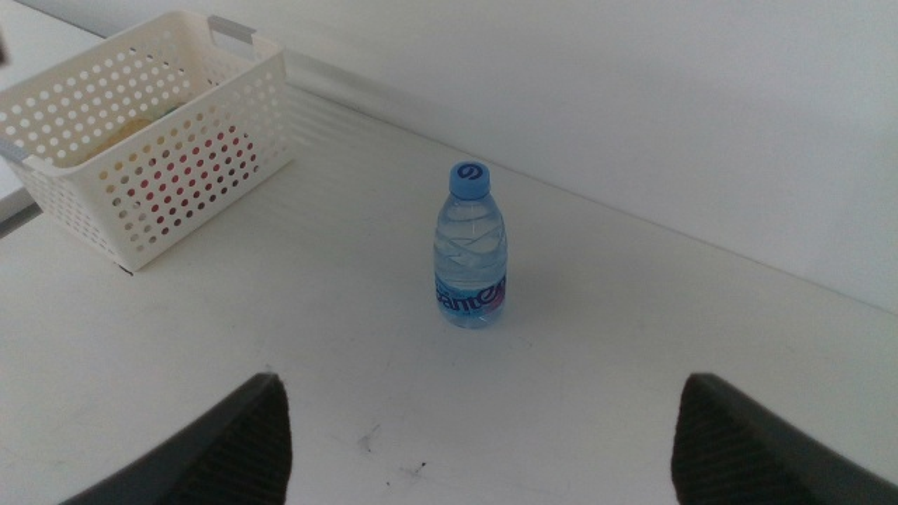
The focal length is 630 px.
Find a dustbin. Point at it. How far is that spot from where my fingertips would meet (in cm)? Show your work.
Where the fingertips would meet: at (484, 421), depth ~ 11.9 cm
Dustbin: at (141, 133), depth ~ 56.0 cm
Ahead = object depth - fingertip depth = 56.0 - 11.9 = 44.1 cm
Right of the fingertips ~ -27.7 cm
Down from the fingertips ~ -13.5 cm
Total distance = sqrt(ahead**2 + right**2 + down**2) = sqrt(44.1**2 + (-27.7)**2 + (-13.5)**2) = 53.8 cm
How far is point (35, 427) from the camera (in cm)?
52.8
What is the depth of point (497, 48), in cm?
66.5
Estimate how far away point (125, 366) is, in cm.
56.9
